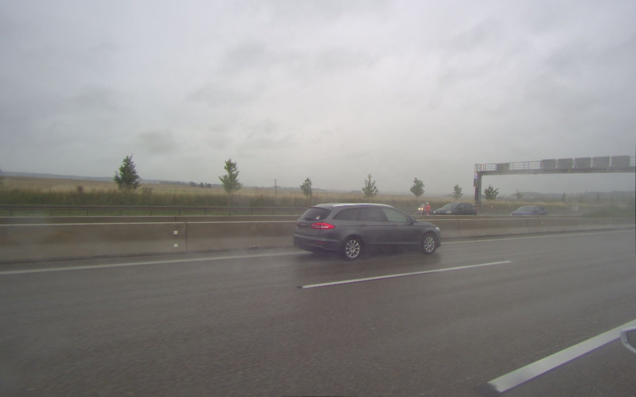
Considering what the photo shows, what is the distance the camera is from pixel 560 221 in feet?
67.4

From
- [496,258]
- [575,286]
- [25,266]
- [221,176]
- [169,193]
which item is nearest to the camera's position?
[575,286]

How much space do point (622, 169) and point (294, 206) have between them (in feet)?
117

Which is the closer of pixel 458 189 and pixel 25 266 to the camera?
pixel 25 266

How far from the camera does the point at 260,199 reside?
32.6 m

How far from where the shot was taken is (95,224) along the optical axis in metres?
8.22

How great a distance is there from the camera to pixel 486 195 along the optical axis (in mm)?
61460

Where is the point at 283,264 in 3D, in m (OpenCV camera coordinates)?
(-0.85, 1.37, 7.35)

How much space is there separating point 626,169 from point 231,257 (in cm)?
4506

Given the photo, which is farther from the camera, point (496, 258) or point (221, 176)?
point (221, 176)

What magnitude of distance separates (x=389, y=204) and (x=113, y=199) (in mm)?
29520

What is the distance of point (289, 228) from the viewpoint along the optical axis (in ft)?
24.4

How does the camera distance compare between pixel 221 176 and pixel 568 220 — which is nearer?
pixel 568 220

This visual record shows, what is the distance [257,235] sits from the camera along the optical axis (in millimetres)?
7111

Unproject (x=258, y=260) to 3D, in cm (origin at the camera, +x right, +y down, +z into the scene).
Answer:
(-134, 125, 706)

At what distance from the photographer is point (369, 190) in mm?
46334

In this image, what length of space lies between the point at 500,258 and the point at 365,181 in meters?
37.7

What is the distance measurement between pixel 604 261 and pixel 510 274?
3860 mm

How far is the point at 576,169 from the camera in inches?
1533

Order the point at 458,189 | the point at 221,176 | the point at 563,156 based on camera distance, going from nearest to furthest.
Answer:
the point at 221,176 < the point at 563,156 < the point at 458,189

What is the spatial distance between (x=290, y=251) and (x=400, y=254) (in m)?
3.55

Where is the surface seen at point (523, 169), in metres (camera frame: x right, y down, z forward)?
(27.40, -4.04, 43.91)

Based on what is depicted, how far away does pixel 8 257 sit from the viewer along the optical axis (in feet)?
23.8
